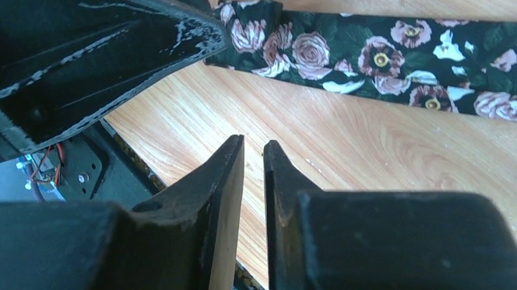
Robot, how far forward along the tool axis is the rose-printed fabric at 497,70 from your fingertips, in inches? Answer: Around 1.0 in to go.
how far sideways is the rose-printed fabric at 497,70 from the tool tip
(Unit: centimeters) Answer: Something like 11.0 cm right.
